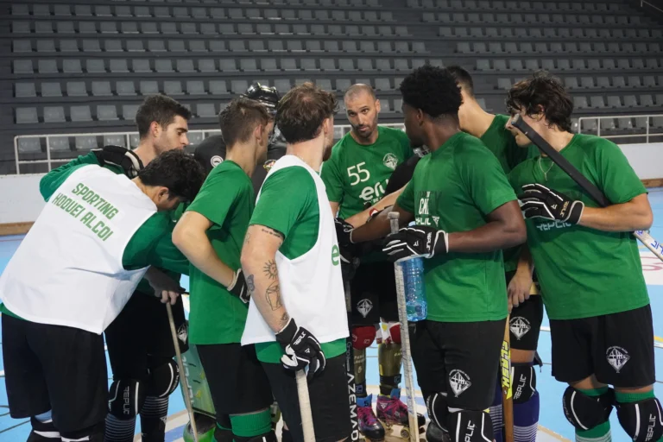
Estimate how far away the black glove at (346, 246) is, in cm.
305.0
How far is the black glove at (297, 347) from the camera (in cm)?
244.0
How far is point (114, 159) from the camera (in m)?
2.955
